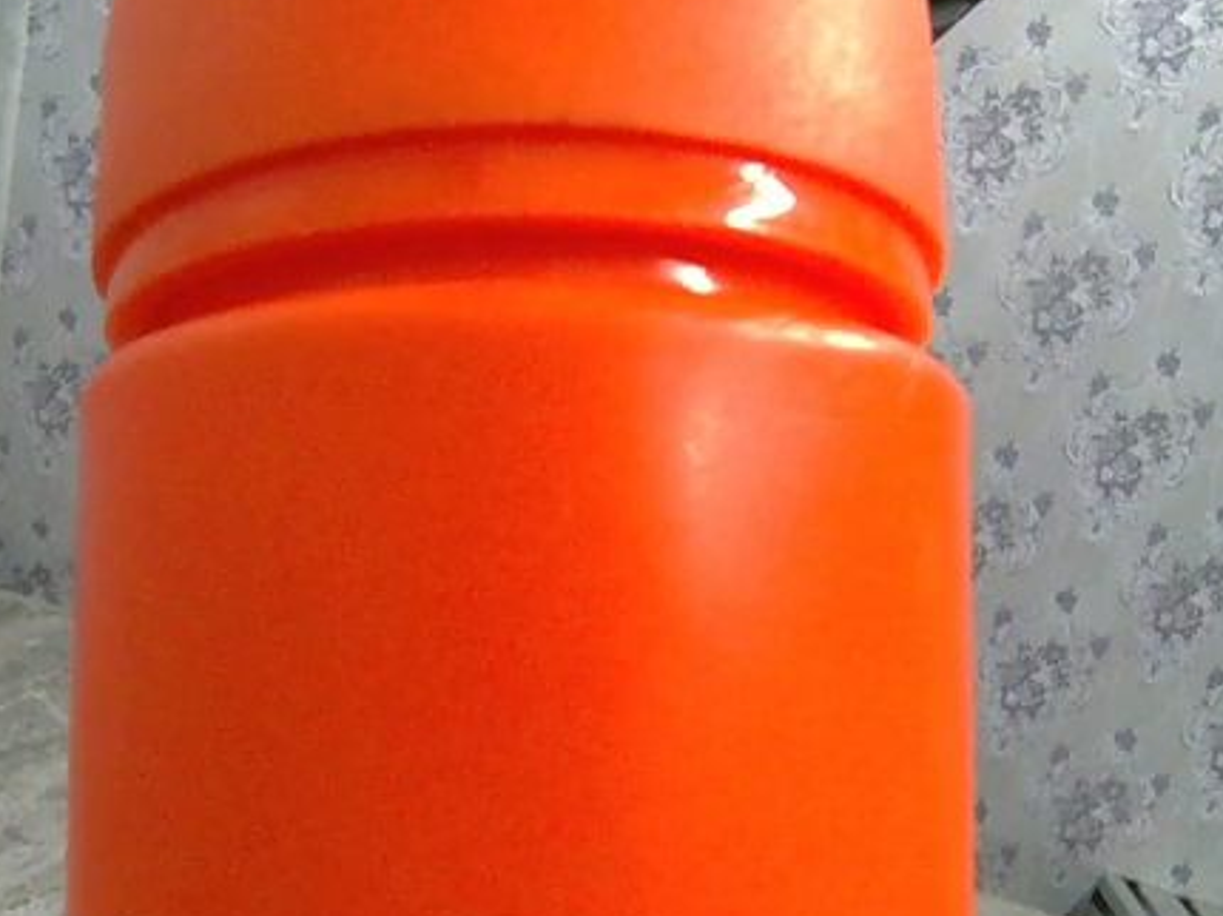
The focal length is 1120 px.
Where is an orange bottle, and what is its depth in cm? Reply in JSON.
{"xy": [519, 911], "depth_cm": 5.1}
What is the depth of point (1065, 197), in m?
0.55
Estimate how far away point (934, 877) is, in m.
0.06
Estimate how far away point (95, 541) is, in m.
0.06
